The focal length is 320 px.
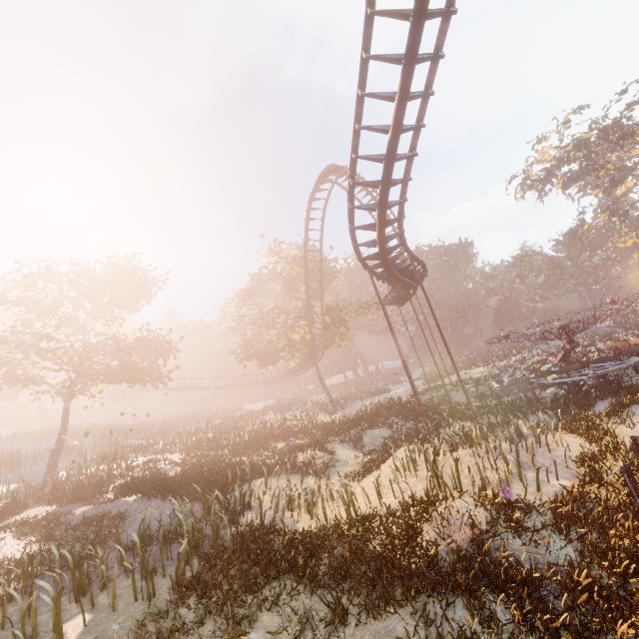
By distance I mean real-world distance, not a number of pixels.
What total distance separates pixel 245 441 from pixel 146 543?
617 inches

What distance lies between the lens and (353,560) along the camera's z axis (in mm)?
7750

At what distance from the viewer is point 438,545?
7.13m

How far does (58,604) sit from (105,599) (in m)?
1.42

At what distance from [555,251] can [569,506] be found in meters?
76.4

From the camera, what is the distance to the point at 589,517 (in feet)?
24.9

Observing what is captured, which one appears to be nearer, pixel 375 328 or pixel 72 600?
pixel 72 600

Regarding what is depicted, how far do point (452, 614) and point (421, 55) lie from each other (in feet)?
41.8

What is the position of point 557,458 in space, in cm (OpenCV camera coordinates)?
(825, 482, 1106)

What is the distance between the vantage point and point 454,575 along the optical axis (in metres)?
6.21

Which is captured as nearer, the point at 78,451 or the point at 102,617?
the point at 102,617

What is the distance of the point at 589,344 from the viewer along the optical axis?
34.1 metres

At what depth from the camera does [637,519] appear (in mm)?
7133

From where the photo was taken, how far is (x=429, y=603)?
5742 millimetres

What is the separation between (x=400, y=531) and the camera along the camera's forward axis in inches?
314

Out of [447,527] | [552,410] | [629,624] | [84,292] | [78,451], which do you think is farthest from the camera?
[78,451]

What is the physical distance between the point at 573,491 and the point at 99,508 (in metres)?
18.9

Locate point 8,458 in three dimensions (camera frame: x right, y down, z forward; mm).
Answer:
(-24944, 11171, 25625)

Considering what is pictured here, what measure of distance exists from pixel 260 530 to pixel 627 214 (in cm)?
5800

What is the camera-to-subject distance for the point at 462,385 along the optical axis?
1420 cm

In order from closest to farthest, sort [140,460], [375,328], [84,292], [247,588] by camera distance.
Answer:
1. [247,588]
2. [84,292]
3. [140,460]
4. [375,328]

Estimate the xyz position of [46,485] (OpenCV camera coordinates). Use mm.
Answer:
(-15678, 9544, 18344)
